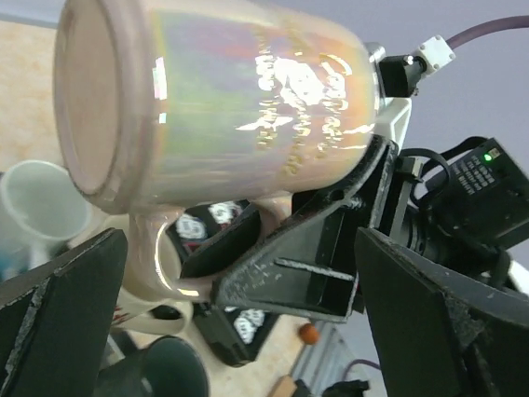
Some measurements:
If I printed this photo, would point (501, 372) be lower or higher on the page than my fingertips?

Lower.

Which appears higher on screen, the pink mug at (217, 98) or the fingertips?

The pink mug at (217, 98).

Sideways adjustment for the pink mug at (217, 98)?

Left by 0.007m.

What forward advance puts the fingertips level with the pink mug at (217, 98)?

0.022m.

